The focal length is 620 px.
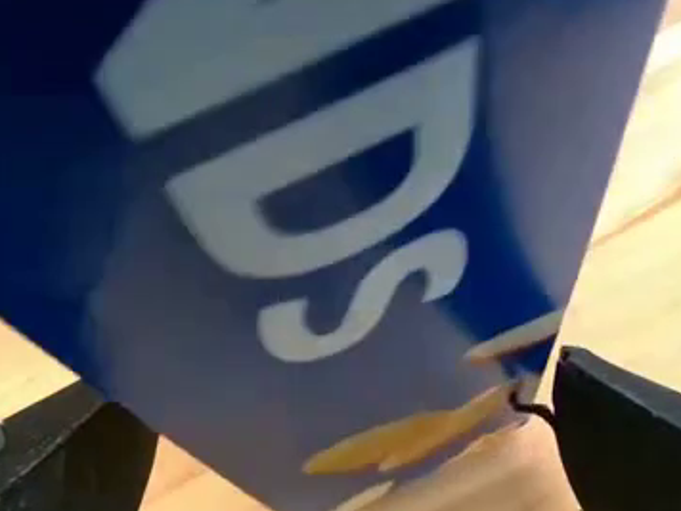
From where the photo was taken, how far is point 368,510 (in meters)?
0.139

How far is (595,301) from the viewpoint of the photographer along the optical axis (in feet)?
0.518

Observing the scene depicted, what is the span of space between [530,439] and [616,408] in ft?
0.196

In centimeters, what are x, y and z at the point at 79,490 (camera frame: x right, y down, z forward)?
(-3.2, 2.9, 7.2)

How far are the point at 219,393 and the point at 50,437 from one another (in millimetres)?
20

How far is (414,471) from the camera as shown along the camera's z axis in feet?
0.440

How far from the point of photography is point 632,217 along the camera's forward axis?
0.552ft

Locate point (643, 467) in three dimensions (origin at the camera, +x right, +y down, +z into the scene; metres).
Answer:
(0.039, 0.027, 0.082)

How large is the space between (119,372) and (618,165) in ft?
0.514

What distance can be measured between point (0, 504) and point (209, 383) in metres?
0.023

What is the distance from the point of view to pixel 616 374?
0.095 metres

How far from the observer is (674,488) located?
0.077 meters

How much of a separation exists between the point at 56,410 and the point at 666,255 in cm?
14.7

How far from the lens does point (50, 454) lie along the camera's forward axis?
2.58 inches

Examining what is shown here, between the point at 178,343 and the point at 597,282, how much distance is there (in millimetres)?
128

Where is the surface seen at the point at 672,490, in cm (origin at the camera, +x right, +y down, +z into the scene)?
(4.0, 2.8, 7.7)

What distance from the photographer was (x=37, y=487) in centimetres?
6.3

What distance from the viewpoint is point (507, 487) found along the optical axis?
0.454ft
